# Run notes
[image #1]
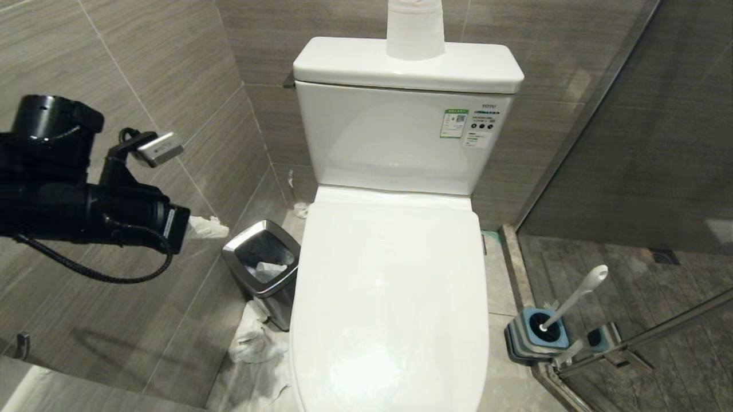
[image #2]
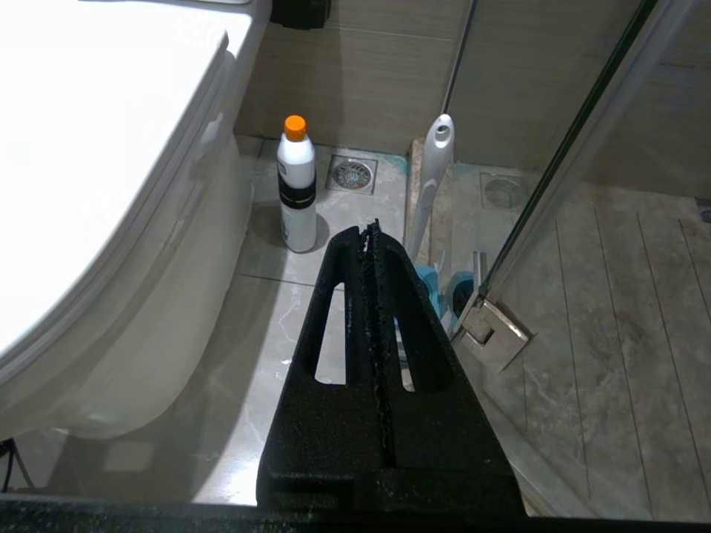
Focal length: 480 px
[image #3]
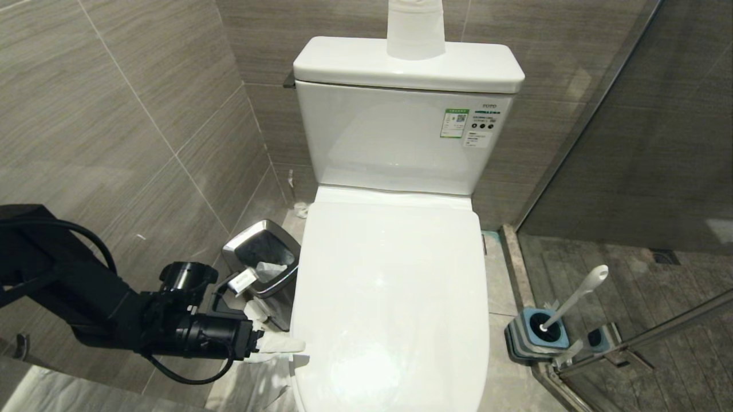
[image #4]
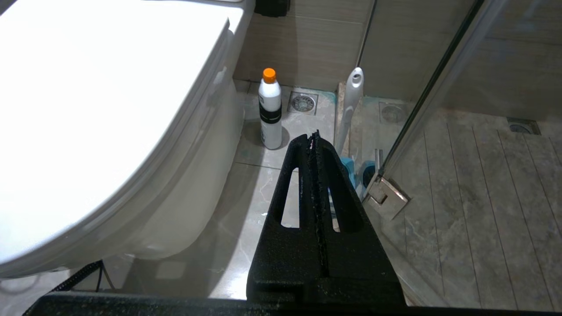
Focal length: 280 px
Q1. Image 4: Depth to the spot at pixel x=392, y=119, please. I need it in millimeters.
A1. The spot at pixel x=392, y=119 sits about 427 mm away.

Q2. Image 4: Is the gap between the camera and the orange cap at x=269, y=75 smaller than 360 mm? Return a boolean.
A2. false

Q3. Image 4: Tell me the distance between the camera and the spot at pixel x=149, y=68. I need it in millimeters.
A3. Depth: 420 mm.

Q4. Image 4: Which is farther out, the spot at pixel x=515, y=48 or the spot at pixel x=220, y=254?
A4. The spot at pixel x=220, y=254 sits farther back.

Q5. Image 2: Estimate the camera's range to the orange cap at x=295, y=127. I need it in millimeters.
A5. Around 643 mm.

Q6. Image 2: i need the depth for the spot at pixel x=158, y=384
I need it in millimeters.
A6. Close to 582 mm.

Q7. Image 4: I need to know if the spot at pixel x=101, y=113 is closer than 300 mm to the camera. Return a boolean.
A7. false

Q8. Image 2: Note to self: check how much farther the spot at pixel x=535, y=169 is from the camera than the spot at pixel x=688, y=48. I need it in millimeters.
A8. 113 mm behind.

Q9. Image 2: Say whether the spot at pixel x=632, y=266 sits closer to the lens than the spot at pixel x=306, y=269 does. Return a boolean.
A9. true

